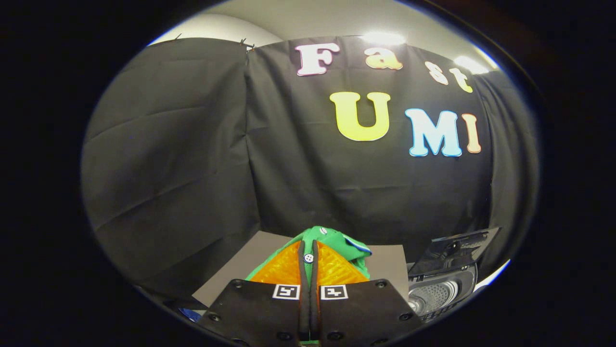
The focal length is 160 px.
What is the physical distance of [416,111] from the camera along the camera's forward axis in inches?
25.10

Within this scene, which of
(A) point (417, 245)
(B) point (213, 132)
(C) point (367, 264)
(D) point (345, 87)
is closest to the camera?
(C) point (367, 264)

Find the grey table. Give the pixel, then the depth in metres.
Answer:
[385,270], 0.239 metres

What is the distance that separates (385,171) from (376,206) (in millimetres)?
225

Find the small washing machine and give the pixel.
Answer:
(440, 289)

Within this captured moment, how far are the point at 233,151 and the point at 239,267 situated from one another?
60.4 centimetres

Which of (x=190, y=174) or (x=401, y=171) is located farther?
(x=401, y=171)

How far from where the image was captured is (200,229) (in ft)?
1.80

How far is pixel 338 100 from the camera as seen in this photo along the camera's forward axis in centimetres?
70.9

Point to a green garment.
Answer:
(337, 245)

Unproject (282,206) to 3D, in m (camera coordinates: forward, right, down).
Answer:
(0.854, -0.164, 0.163)

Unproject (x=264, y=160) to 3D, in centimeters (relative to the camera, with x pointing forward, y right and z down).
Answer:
(78.7, -24.3, -11.9)

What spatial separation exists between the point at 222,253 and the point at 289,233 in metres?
0.43

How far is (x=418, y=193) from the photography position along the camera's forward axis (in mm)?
748

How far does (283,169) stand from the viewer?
815 millimetres

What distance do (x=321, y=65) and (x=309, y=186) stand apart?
0.80 meters

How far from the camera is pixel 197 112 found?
1.575ft

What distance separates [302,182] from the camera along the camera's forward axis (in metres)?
0.84

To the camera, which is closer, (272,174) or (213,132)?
(213,132)

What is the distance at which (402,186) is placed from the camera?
0.76 meters
